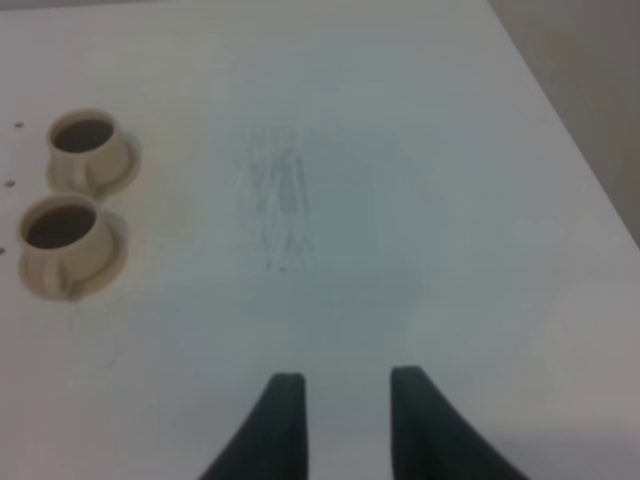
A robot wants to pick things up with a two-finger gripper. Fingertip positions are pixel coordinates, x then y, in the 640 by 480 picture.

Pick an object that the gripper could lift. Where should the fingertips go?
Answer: [[7, 274], [127, 221]]

